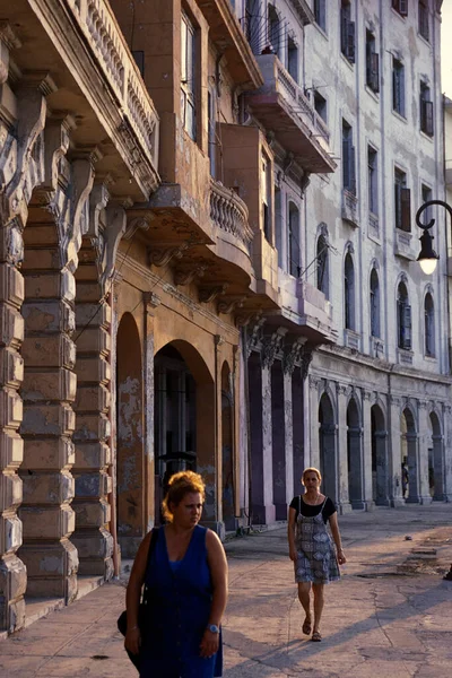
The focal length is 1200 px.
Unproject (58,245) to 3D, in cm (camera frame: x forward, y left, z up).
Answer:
(1185, 166, 92)

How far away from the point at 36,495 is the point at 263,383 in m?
14.4

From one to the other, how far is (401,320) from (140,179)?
25947 mm

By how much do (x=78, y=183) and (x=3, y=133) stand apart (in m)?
2.87

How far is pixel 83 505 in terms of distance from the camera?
1370cm

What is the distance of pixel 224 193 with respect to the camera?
59.1 ft

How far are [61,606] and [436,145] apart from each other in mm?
34654

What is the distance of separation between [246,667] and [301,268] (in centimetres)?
1983

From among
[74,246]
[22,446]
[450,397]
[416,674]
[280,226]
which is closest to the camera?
[416,674]

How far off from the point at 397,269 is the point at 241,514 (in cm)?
1711

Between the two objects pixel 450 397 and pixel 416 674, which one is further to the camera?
pixel 450 397

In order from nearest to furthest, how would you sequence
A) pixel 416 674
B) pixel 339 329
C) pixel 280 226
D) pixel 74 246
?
pixel 416 674 → pixel 74 246 → pixel 280 226 → pixel 339 329

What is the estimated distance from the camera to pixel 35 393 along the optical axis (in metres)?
11.9

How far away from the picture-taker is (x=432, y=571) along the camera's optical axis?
52.9 ft

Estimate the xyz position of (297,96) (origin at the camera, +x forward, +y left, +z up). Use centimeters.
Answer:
(2588, -155, 524)

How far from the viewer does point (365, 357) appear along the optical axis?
1362 inches

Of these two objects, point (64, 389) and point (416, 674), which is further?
point (64, 389)

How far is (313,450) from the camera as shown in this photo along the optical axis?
2969 centimetres

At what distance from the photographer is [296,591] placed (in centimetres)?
1346

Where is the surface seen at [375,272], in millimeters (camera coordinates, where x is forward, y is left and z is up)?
(36750, -4593, 2028)

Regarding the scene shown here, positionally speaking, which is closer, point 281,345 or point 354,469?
point 281,345

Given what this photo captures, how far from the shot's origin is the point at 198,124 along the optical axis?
17.2 metres

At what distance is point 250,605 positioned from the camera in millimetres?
12195
